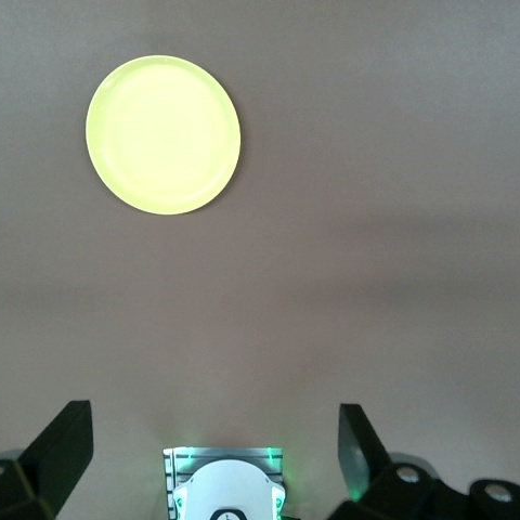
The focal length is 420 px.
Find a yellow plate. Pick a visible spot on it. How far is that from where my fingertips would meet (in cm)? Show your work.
Where the fingertips would meet: at (219, 414), depth ≈ 16.4 cm
Yellow plate: at (161, 119), depth ≈ 50.6 cm
Ahead = object depth - fingertip depth = 50.6 - 16.4 = 34.2 cm
Right of the fingertips ≈ -9.3 cm
Down from the fingertips ≈ -23.2 cm
Total distance = √(ahead² + right² + down²) = √(34.2² + (-9.3)² + (-23.2)²) = 42.4 cm
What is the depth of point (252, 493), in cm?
64.3
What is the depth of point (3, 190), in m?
0.532
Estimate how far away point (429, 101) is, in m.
0.506
